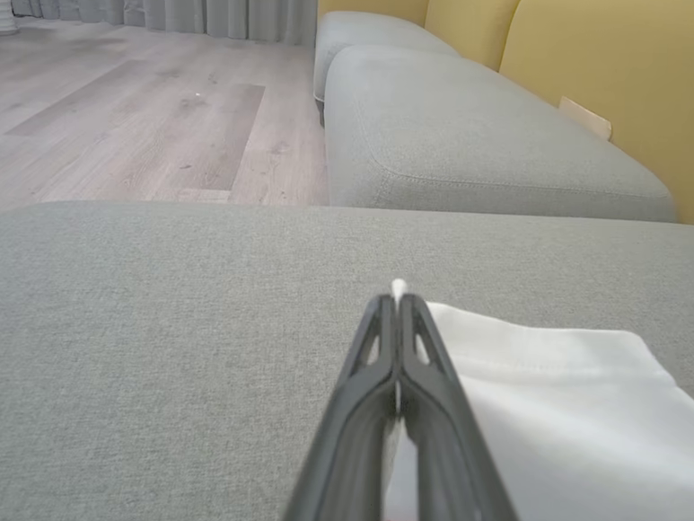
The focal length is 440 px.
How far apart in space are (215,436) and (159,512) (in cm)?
3.8

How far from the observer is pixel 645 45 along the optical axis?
0.845 metres

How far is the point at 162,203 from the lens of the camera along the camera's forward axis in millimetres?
440

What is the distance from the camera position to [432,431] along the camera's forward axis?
6.9 cm

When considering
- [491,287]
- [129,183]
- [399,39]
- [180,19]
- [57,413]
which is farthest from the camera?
[180,19]

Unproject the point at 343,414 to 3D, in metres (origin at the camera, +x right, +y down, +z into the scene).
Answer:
(-0.001, 0.025, 0.072)

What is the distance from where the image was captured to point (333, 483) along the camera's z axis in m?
0.061

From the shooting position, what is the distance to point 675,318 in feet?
0.995

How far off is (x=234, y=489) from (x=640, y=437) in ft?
0.529

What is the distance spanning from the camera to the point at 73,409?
0.224 meters

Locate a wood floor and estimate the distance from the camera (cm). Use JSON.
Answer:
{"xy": [45, 117], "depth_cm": 162.9}

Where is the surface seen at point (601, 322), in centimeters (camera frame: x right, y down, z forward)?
(18.2, 4.5, 29.4)

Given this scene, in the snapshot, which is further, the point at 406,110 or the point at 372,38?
the point at 372,38

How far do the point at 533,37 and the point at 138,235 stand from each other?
54.89 inches

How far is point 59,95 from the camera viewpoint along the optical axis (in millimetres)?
1832

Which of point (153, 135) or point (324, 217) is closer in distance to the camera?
point (324, 217)

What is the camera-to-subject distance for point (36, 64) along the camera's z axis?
7.287 ft

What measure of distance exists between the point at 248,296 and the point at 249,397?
83 millimetres
